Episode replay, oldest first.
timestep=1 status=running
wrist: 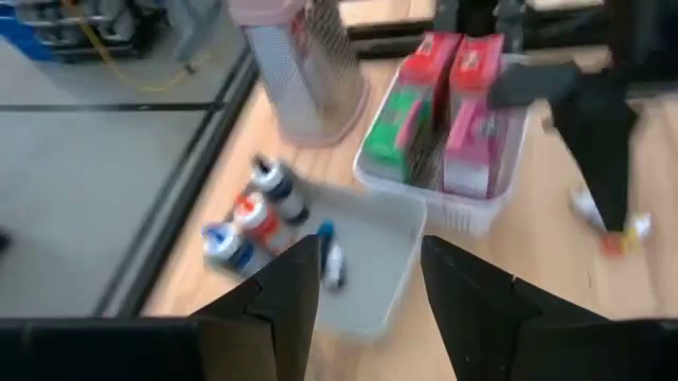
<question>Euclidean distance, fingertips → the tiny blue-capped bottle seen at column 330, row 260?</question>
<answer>approximately 27.7 centimeters</answer>
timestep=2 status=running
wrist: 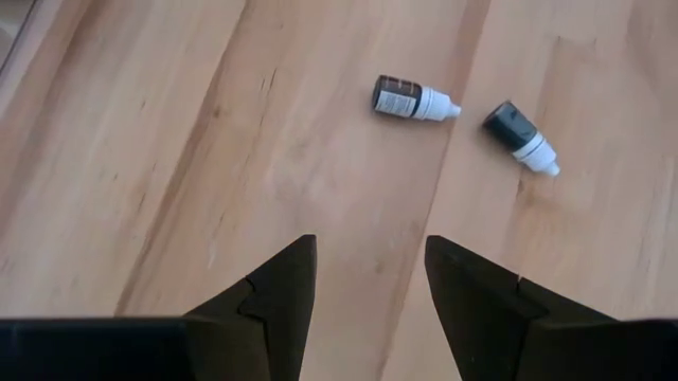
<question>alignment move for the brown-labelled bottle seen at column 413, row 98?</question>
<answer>right by 2.9 centimeters, up by 4.1 centimeters</answer>
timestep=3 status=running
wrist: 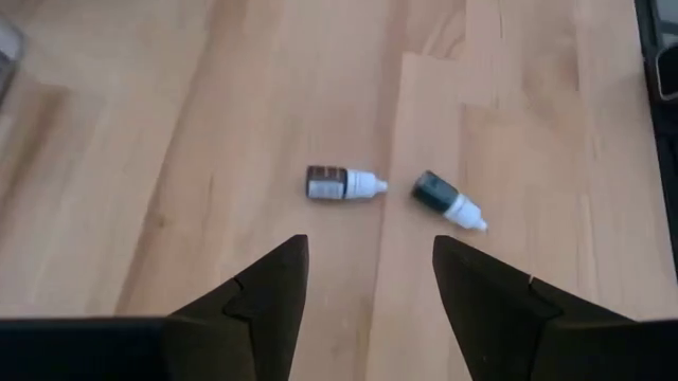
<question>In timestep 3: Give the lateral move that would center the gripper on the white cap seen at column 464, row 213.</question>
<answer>right by 6.5 centimeters</answer>
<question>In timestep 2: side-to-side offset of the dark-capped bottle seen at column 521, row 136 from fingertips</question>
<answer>right by 8.9 centimeters</answer>
